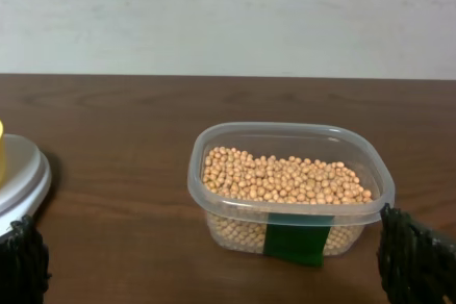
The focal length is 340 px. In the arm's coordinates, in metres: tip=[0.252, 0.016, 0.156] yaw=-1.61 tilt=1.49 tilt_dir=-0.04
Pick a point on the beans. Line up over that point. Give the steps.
Beans: at (284, 177)
Going straight down, the gripper lands: below the picture
Gap right in the picture ≈ 0.068 m
Gap up in the picture ≈ 0.174 m
Picture right, in the arm's axes = (cos(yaw), sin(yaw)) = (cos(-1.61), sin(-1.61)) = (-0.039, -0.999)
Picture up, in the arm's axes = (-sin(yaw), cos(yaw)) = (0.999, -0.039)
Move = gap right × picture right + gap up × picture up = 0.068 × (-0.039, -0.999) + 0.174 × (0.999, -0.039) = (0.171, -0.075) m
New position = tip + move = (0.252, 0.016) + (0.171, -0.075) = (0.423, -0.059) m
Length of the move = √(0.171² + (-0.075)²) = 0.187 m
Lined up before the move (within 0.02 m)? 0.187 ≥ 0.02, so no
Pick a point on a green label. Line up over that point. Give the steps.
Green label: at (297, 241)
Going straight down, the gripper lands: below the picture
Gap right in the picture ≈ 0.069 m
Gap up in the picture ≈ 0.121 m
Picture right, in the arm's axes = (cos(yaw), sin(yaw)) = (cos(-1.61), sin(-1.61)) = (-0.039, -0.999)
Picture up, in the arm's axes = (-sin(yaw), cos(yaw)) = (0.999, -0.039)
Move = gap right × picture right + gap up × picture up = 0.069 × (-0.039, -0.999) + 0.121 × (0.999, -0.039) = (0.118, -0.074) m
New position = tip + move = (0.252, 0.016) + (0.118, -0.074) = (0.370, -0.058) m
Length of the move = √(0.118² + (-0.074)²) = 0.139 m
Lined up before the move (within 0.02 m)? 0.139 ≥ 0.02, so no
